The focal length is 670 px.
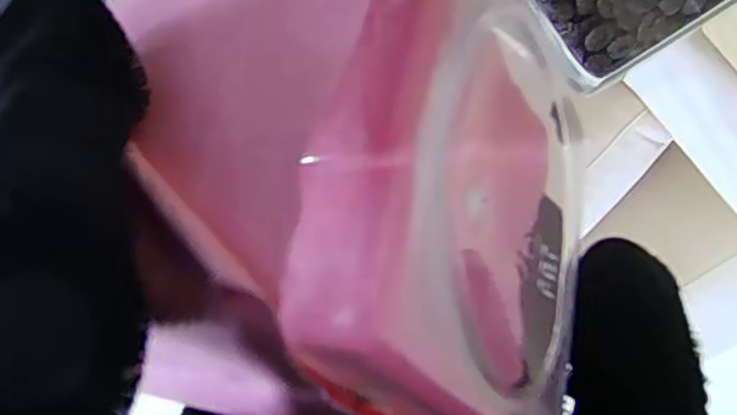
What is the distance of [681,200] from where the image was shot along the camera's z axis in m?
0.521

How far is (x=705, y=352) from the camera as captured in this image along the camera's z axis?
0.498m

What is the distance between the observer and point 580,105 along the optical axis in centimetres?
55.6

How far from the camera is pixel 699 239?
51.2 centimetres

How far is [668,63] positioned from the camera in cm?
54.2

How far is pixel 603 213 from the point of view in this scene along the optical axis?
1.753 ft

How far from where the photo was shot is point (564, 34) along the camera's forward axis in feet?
0.723

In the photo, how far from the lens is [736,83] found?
20.52 inches

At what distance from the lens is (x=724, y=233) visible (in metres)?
0.508
